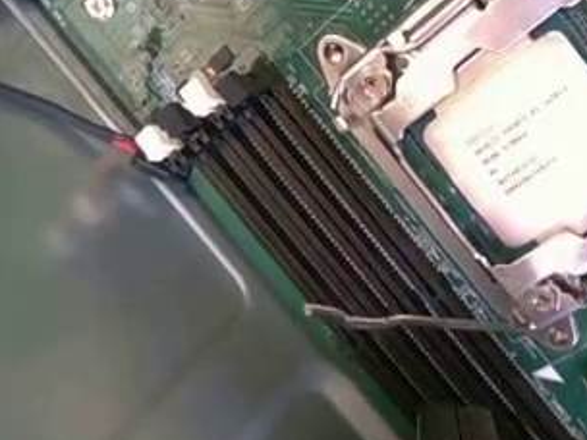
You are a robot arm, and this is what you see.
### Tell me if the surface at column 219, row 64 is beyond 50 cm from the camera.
no

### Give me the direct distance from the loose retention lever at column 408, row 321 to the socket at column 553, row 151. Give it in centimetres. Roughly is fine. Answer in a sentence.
I'd say 7 cm.

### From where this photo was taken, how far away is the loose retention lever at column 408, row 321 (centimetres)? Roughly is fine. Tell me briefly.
Depth: 21 cm.

